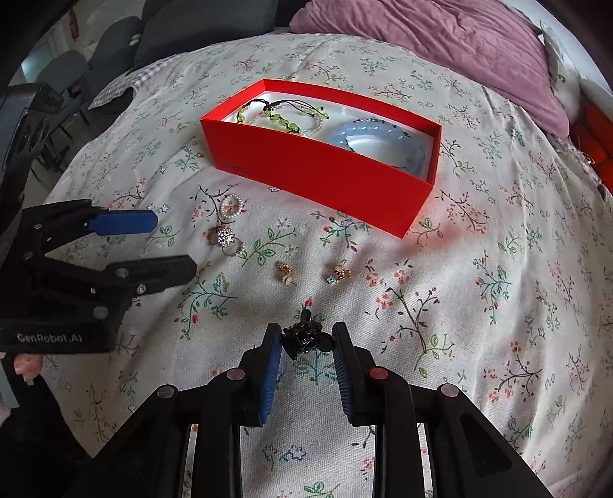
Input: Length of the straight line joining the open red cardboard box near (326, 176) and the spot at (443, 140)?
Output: approx 7.0 in
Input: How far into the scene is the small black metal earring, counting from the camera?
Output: 4.4 in.
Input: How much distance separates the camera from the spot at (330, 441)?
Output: 4.0 in from the camera.
